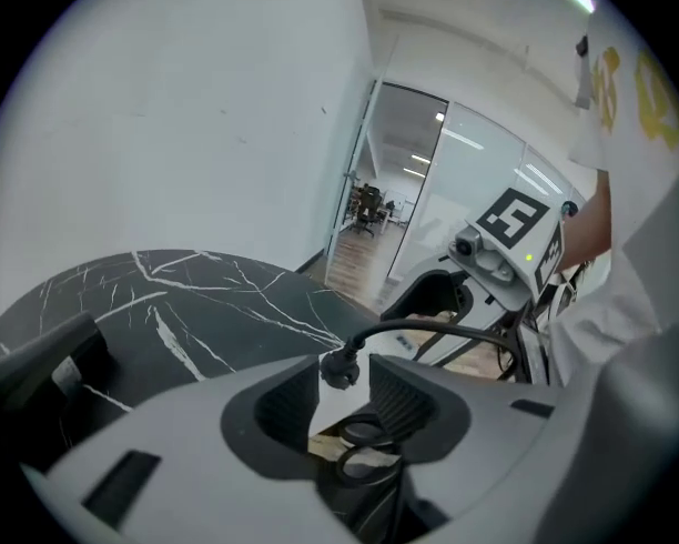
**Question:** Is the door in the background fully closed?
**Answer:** No, the door is standing open.

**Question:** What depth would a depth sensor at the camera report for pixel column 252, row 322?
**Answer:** Roughly 18.3 cm.

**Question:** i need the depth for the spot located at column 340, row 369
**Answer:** Roughly 12.1 cm.

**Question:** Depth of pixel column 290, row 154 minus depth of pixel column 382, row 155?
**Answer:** Roughly -247.5 cm.

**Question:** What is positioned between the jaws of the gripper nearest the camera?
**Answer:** The end of a black cable

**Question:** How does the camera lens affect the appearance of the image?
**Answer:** The wide-angle lens curves the scene and leaves the corners of the image dark.

